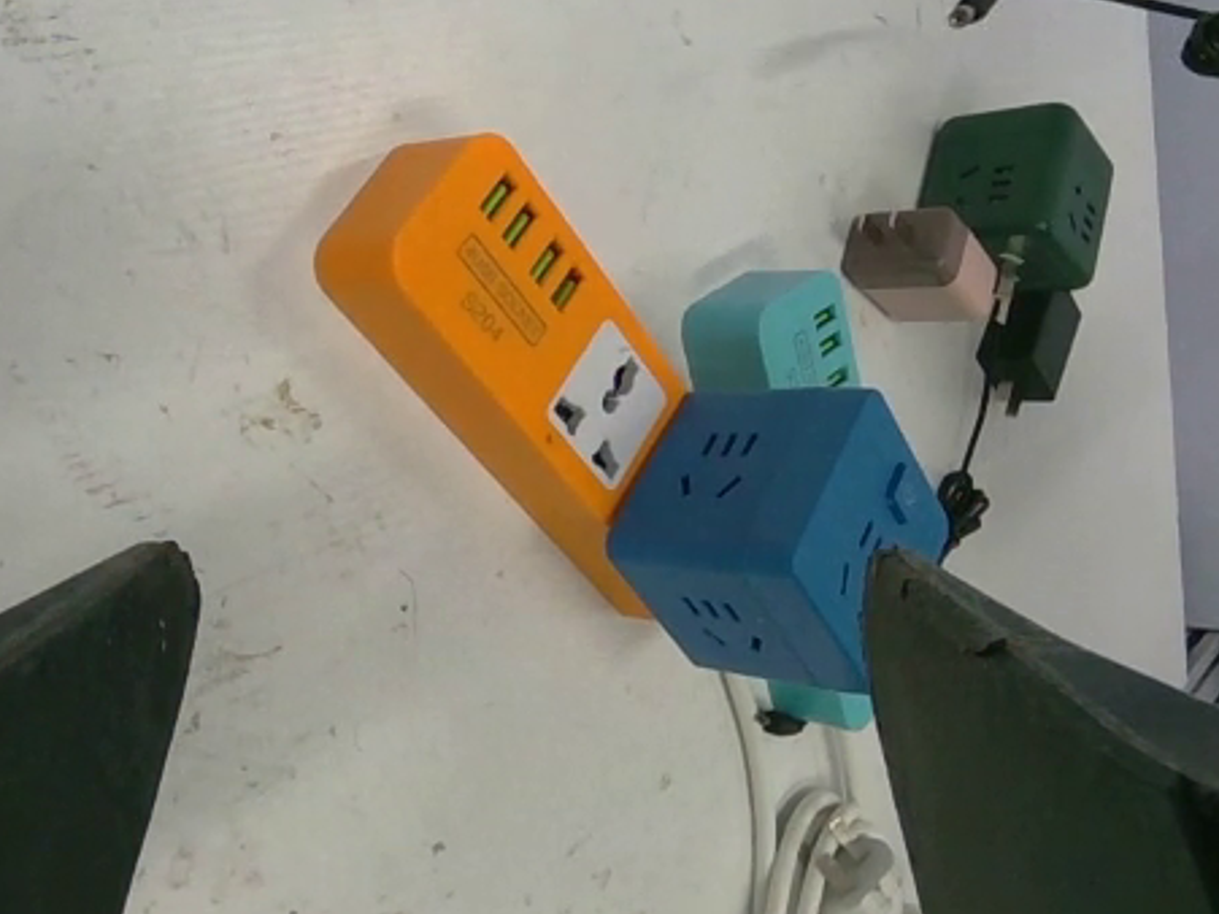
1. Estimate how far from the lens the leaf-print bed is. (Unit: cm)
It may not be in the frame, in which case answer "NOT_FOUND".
NOT_FOUND
2. Teleop here, how wide is the small pinkish adapter so I can set the jaws? (Unit: cm)
It may not be in the frame, in which case answer "NOT_FOUND".
about 5.8 centimetres
